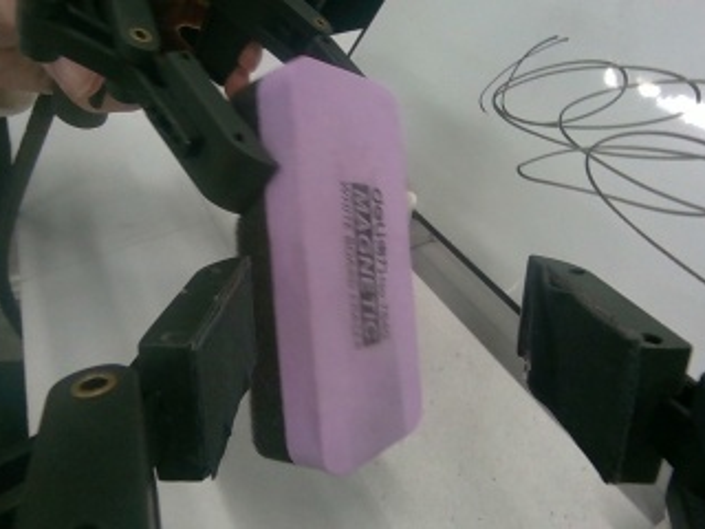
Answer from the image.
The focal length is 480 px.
the purple eraser at (327, 113) real-world length: 11 cm
more distant: the purple eraser at (327, 113) or the scribble at (609, 148): the scribble
